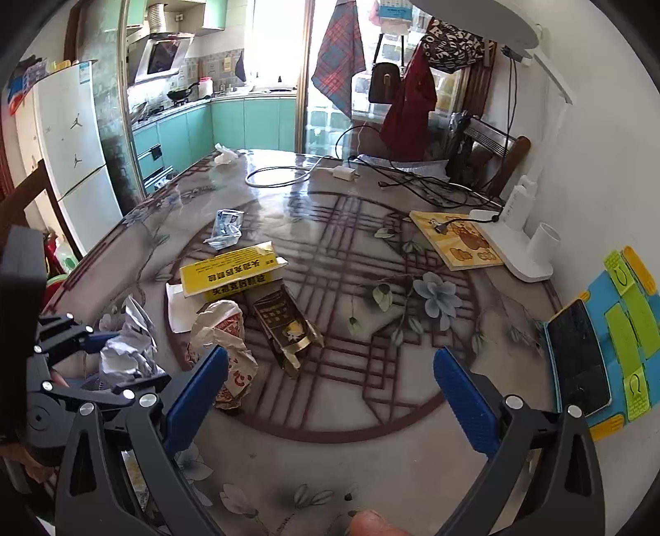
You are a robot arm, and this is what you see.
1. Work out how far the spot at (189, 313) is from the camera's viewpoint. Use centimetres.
Roughly 25.8 centimetres from the viewpoint.
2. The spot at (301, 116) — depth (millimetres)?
Its depth is about 974 millimetres.
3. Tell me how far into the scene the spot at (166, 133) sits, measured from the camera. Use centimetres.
It's 164.3 centimetres away.
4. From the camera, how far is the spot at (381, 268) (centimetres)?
Somewhere near 34.0 centimetres.
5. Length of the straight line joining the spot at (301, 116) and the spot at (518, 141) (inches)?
35.1 inches or so.
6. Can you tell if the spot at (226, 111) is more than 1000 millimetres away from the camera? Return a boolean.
True
